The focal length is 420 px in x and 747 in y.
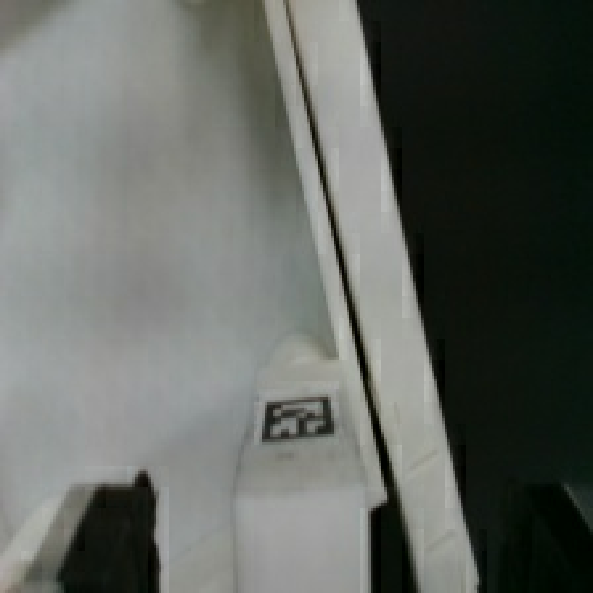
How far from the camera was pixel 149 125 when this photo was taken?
0.169 meters

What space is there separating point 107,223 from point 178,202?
30 millimetres

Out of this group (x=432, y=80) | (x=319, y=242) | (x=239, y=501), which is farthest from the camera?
(x=432, y=80)

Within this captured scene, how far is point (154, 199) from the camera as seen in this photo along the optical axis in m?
0.172

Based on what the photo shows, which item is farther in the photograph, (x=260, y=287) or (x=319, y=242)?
(x=260, y=287)

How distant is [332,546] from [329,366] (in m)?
0.061

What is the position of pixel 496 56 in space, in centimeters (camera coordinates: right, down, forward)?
(7.8, -5.3, 16.7)

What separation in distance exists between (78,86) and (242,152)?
6.6 cm

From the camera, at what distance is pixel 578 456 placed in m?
0.184

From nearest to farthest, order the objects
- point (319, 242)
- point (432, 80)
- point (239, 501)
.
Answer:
point (239, 501), point (319, 242), point (432, 80)

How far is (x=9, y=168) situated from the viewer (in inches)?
6.70

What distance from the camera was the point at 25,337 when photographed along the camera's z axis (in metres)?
0.177

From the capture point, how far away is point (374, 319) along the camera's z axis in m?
0.151

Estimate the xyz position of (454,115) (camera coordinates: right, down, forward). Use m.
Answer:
(0.062, -0.040, 0.170)

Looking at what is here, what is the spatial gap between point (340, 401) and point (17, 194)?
141mm

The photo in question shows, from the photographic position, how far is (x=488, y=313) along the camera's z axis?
178 mm

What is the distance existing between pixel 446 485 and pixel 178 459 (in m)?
0.111

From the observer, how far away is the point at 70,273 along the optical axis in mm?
175

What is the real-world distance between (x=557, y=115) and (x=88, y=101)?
0.619 feet

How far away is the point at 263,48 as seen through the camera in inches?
6.54

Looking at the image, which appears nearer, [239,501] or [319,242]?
[239,501]

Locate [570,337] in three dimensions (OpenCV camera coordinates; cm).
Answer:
(11.5, 1.1, 17.9)
